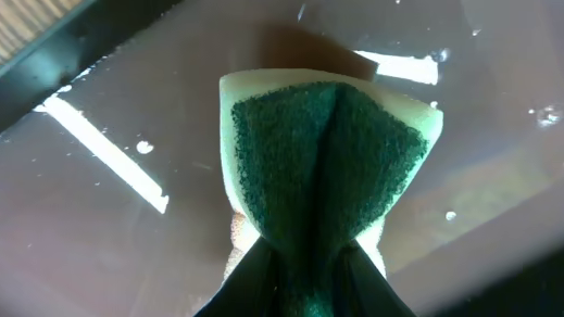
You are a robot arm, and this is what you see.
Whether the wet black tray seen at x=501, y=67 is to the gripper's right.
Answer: yes
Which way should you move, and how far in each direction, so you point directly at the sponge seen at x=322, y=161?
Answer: 5mm to the right, 27mm up
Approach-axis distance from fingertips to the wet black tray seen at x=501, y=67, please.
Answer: 45mm
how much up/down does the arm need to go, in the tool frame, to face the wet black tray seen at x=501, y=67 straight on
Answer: 37mm up
